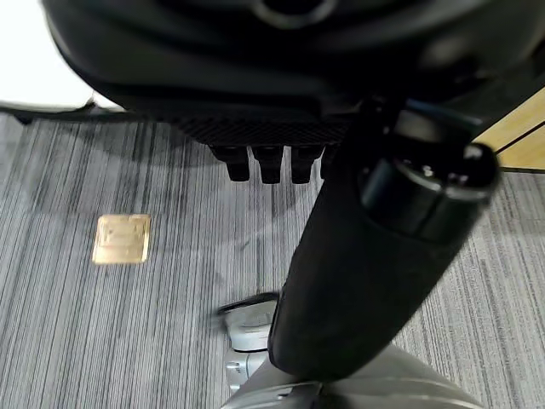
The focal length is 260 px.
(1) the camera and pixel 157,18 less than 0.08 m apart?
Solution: Yes
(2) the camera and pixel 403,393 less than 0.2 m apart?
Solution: Yes
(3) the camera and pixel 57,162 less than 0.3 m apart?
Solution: No
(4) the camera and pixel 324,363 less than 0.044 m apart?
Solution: No
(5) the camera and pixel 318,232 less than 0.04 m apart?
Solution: No
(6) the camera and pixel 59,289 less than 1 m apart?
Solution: Yes
